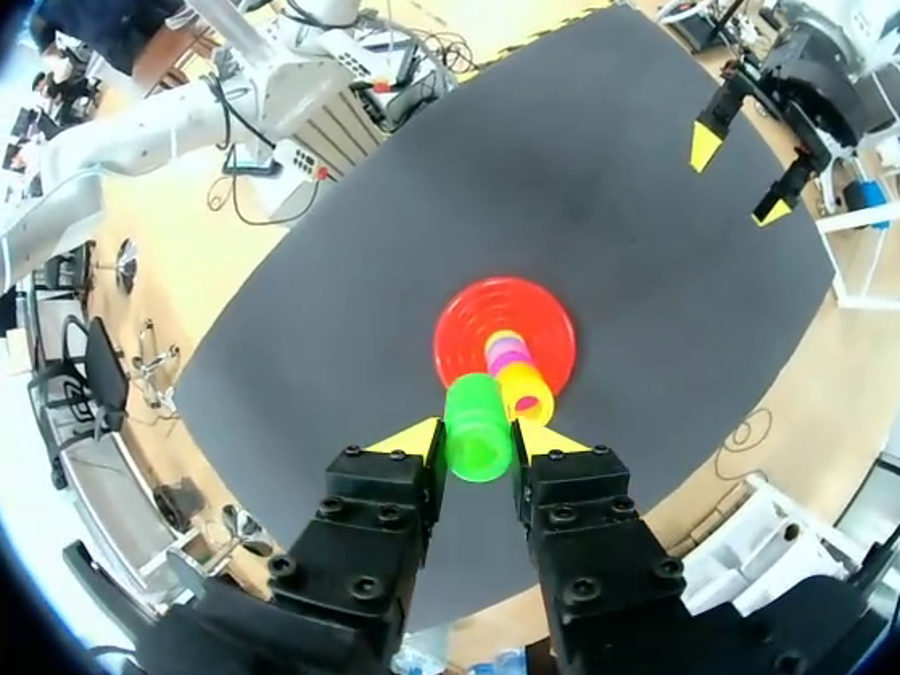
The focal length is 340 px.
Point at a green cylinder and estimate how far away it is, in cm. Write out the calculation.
Position in the image: (478, 438)
Opposite edges: (446, 429), (509, 427)
Apparent size = √((509 - 446)² + (429 - 427)²) = 63 px
Actual size ≈ 2.2 cm
Depth = focal length × actual size / apparent size = 340 × 2.2 / 63 = 11.9 cm
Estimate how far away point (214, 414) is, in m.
0.44
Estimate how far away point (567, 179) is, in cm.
41.2
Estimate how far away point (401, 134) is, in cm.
41.5
